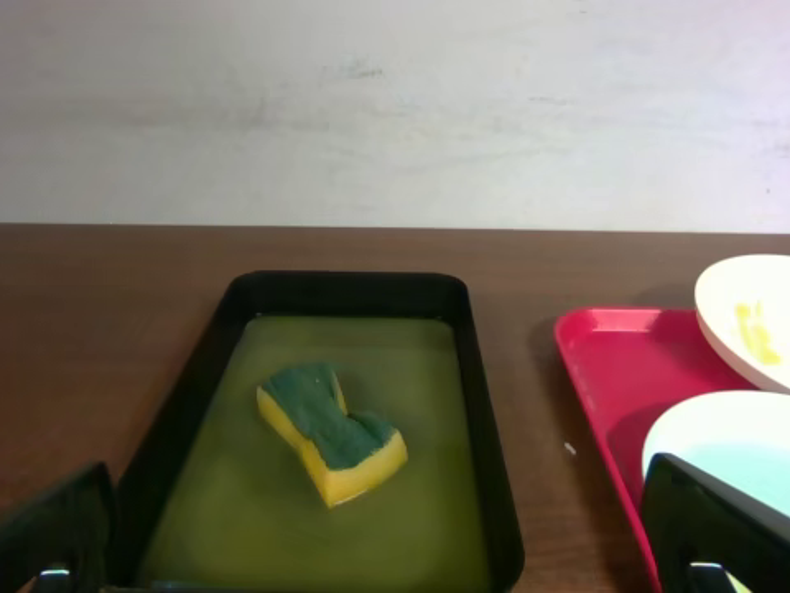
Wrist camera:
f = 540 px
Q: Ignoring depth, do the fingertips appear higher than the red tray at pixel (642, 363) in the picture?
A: no
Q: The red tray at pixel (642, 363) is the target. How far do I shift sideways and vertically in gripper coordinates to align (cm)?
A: right 19.4; down 14.8
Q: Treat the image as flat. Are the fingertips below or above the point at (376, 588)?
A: above
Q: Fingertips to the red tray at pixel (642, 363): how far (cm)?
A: 36.2
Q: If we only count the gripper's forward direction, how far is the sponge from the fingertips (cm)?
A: 15.7
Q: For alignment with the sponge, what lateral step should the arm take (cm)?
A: left 1.8
